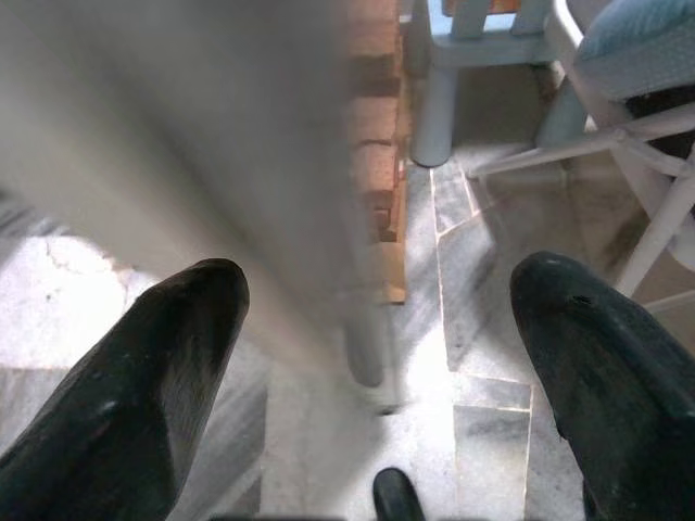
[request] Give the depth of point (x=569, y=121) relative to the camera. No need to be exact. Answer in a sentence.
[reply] That's 0.78 m.
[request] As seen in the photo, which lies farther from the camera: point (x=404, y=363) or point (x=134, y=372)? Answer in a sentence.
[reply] The more distant is point (x=404, y=363).
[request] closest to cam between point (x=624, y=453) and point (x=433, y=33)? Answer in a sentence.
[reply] That would be point (x=624, y=453).
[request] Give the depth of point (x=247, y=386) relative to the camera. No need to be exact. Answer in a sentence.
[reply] The depth is 0.75 m.
